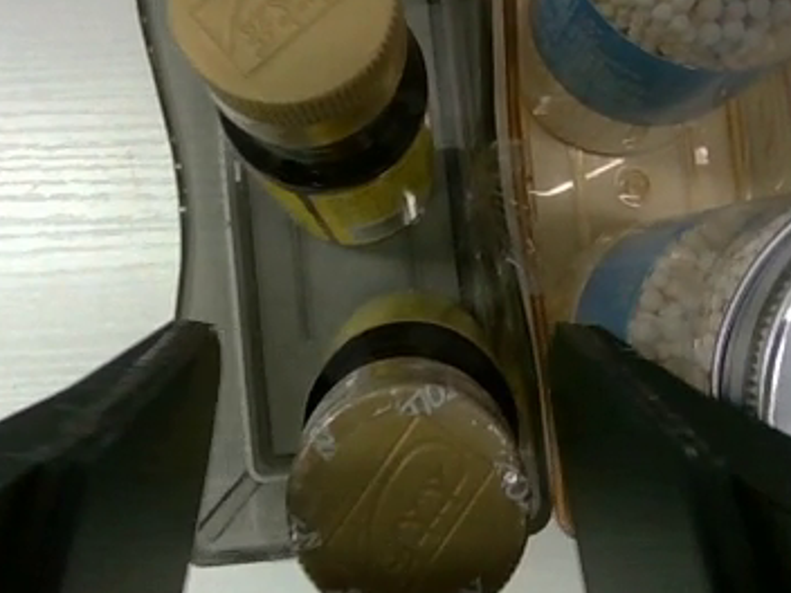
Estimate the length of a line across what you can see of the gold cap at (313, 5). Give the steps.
Real size ~ 2.7 cm
Edges: (169, 5), (398, 5)
Size in the image = 398 - 169 = 229 px
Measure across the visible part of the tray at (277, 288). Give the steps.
Real size ~ 7.7 cm
Edges: (183, 204), (498, 171)
Size in the image = sqrt((498 - 183)**2 + (204 - 171)**2) = 317 px
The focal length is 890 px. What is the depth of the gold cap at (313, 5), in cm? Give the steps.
Distance from the camera = focal length * real size / size in the image = 890 * 2.7 / 229 = 10.5 cm
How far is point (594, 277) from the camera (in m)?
0.20
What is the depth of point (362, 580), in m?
0.10
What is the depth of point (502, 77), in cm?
20.9
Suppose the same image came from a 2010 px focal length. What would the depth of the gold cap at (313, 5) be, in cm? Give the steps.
Distance from the camera = focal length * real size / size in the image = 2010 * 2.7 / 229 = 23.7 cm
